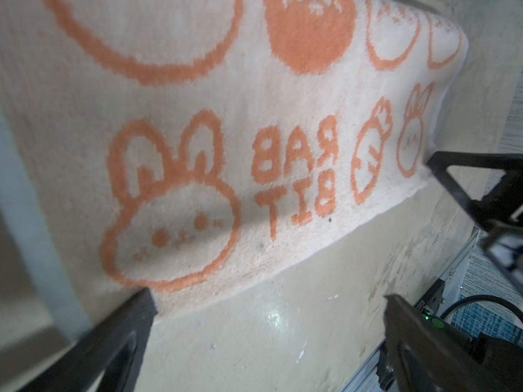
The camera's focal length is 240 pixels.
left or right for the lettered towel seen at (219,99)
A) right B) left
B
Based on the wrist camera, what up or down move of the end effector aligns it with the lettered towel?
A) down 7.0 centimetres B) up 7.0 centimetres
B
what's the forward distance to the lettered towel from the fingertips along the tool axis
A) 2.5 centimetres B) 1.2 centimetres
A
